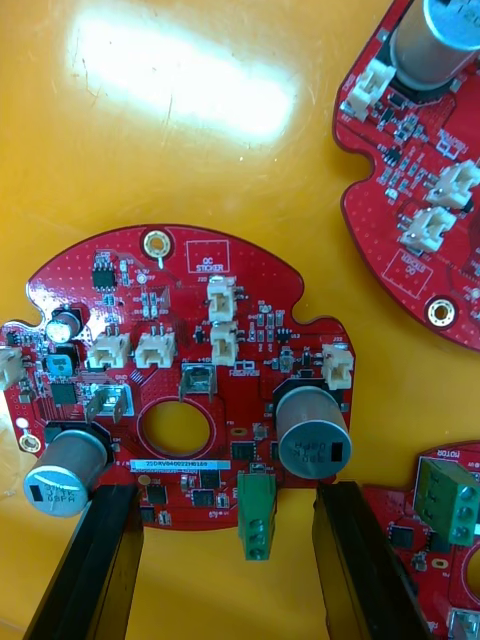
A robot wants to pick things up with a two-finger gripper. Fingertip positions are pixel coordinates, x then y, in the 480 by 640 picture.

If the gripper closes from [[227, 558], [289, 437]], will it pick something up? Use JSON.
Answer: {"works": false, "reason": "blocked"}

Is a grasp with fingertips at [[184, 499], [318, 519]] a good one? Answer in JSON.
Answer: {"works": true}

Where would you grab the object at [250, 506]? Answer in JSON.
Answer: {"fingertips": [[198, 503], [314, 505]]}

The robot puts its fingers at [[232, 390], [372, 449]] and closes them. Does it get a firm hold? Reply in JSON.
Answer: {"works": true}

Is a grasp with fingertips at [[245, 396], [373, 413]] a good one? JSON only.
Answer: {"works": true}

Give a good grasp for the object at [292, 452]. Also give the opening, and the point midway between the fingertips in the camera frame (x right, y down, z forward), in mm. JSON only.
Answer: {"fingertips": [[230, 396], [386, 404]], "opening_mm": 38, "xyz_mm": [19, 22, 95]}

